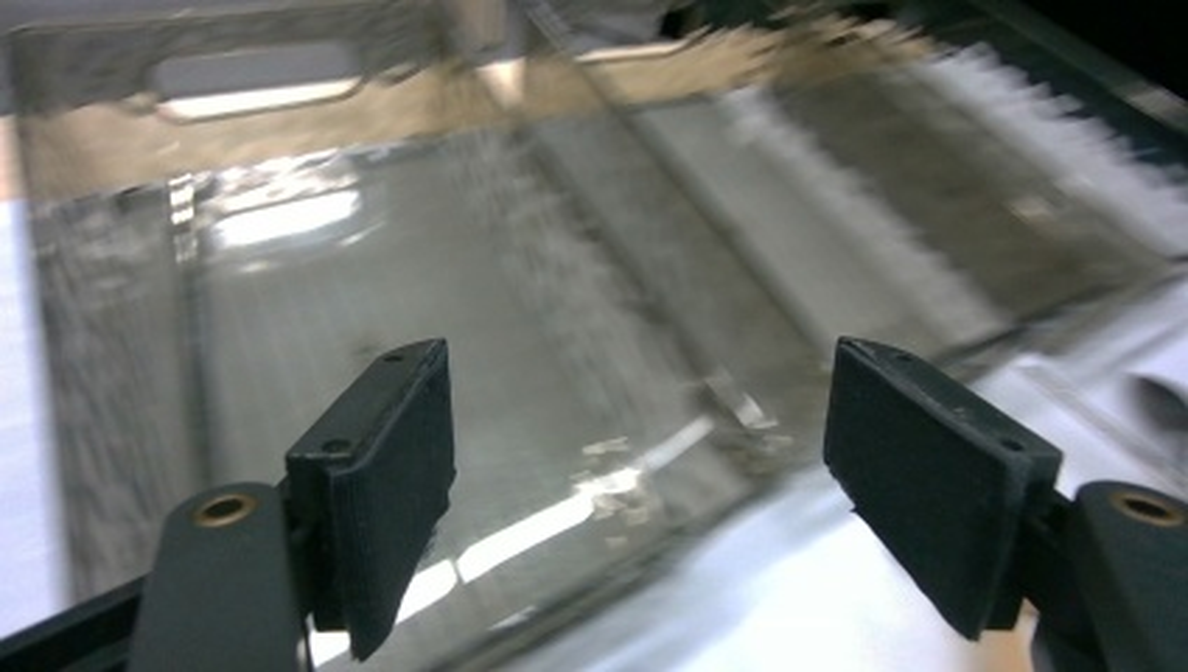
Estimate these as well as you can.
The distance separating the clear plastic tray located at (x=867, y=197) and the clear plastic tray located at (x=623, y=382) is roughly 19.1 cm.
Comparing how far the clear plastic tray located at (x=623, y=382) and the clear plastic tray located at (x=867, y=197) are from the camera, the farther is the clear plastic tray located at (x=867, y=197).
